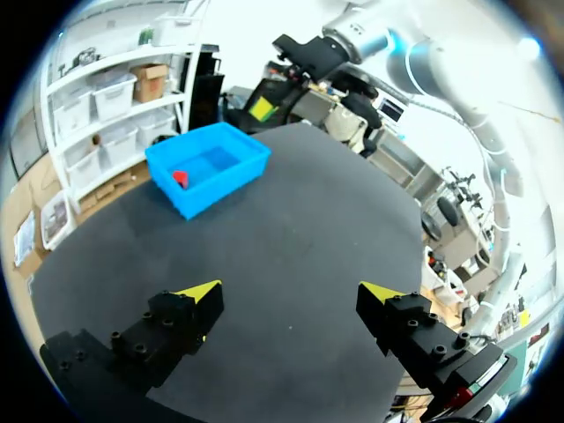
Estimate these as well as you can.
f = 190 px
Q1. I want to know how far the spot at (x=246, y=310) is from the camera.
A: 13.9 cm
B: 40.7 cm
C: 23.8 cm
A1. C

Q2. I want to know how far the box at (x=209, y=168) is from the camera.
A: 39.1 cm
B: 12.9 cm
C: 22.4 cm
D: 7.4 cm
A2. A

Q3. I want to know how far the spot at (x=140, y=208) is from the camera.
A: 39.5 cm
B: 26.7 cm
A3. B

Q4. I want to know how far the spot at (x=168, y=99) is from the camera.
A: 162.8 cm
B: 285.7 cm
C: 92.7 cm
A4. C

